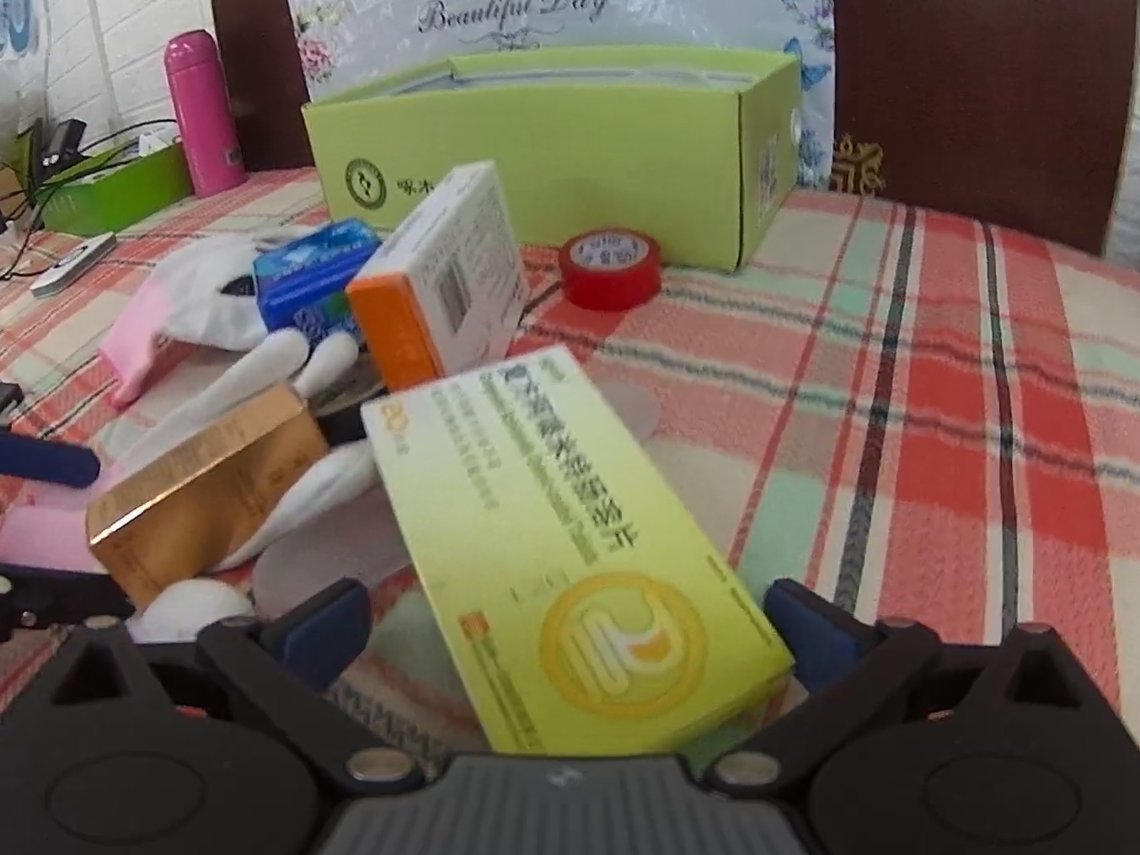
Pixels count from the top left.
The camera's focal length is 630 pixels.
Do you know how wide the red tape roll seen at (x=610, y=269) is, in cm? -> About 4.4 cm.
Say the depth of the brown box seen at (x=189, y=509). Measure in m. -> About 0.154 m.
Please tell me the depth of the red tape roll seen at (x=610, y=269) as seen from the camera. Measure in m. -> About 0.264 m.
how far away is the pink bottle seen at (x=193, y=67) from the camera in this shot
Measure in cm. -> About 50.1 cm.
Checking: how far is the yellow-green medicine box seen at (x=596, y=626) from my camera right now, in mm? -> About 117 mm.
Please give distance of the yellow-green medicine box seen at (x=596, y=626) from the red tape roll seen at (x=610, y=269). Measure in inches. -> About 7.2 in.
